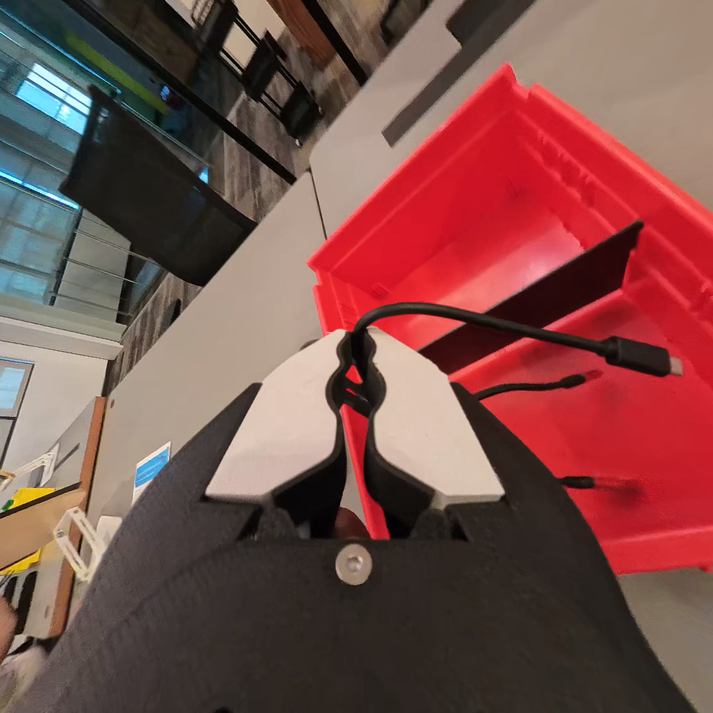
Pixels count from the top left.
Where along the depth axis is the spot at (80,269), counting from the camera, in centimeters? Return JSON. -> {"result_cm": 414.9}
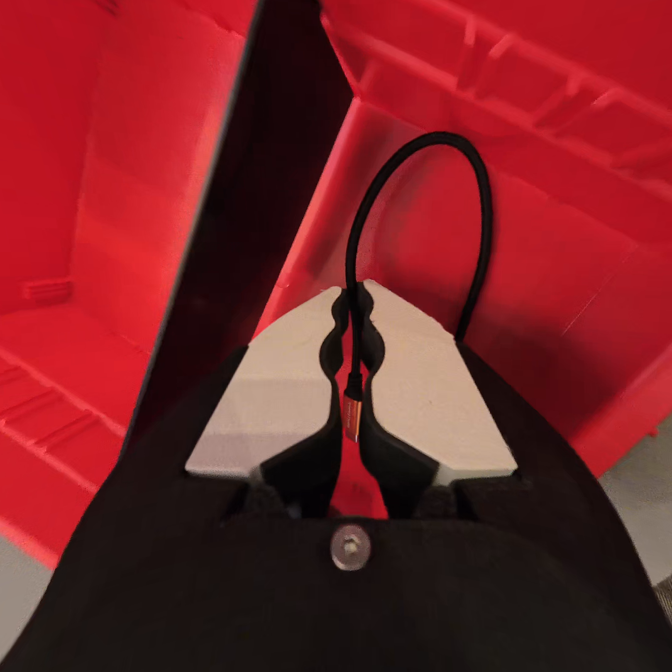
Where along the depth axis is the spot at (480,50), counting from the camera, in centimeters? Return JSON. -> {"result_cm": 6.7}
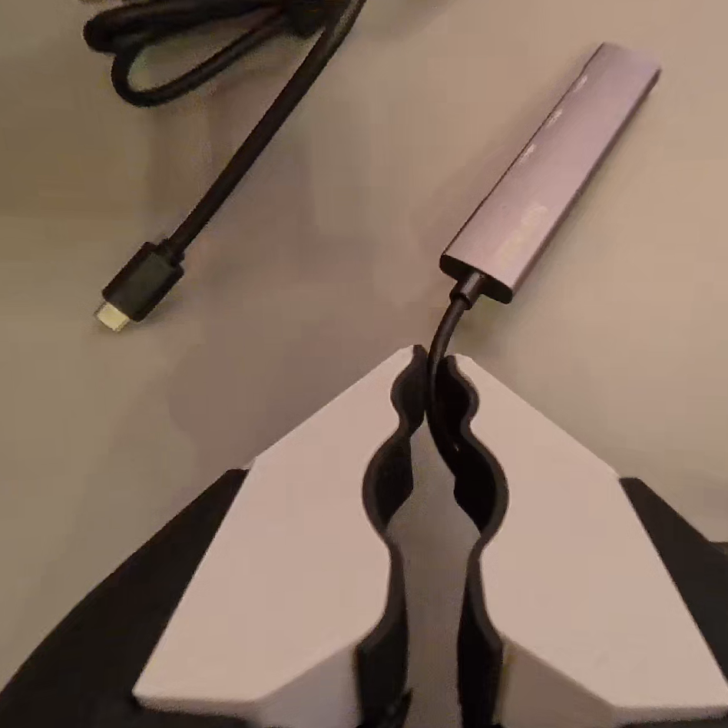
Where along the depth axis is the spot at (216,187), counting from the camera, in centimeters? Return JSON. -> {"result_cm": 18.1}
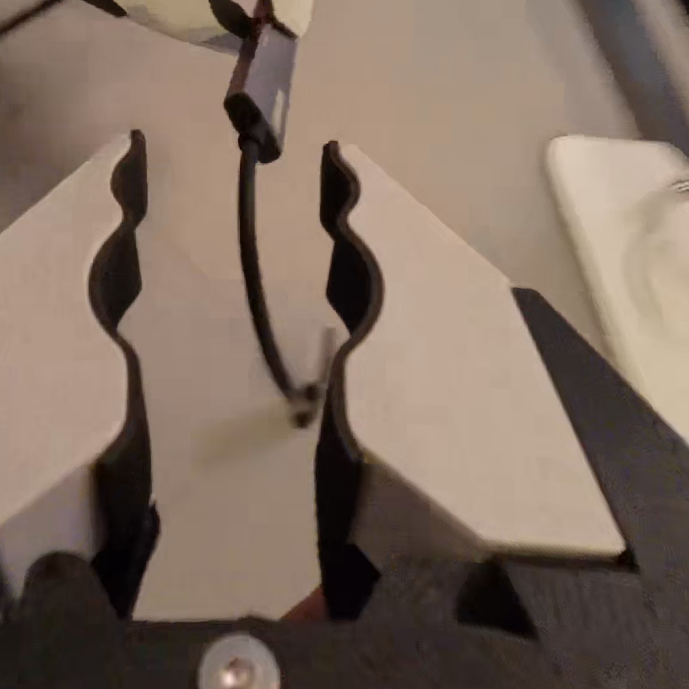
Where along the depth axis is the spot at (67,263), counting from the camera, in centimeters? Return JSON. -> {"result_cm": 9.1}
